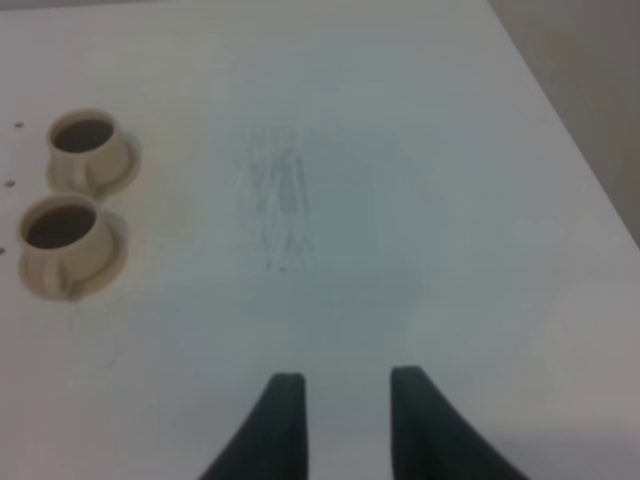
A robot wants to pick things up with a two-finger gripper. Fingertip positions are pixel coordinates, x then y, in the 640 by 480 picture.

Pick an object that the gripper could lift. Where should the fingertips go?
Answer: [[7, 274], [127, 221]]

